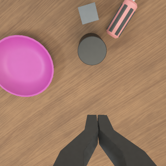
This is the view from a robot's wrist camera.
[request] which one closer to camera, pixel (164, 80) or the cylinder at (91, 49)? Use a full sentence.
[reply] When pixel (164, 80) and the cylinder at (91, 49) are compared by distance to the camera, the closer is the cylinder at (91, 49).
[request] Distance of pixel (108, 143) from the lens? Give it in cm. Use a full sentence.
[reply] In camera coordinates, pixel (108, 143) has a depth of 9.1 cm.
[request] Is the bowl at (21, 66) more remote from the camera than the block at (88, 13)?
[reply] yes
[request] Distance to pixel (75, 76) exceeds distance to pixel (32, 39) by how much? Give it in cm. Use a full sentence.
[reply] Relative to pixel (32, 39), pixel (75, 76) is further back by 4.3 cm.
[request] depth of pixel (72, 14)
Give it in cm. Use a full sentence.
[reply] From the viewpoint of this photo, pixel (72, 14) is 28.9 cm away.
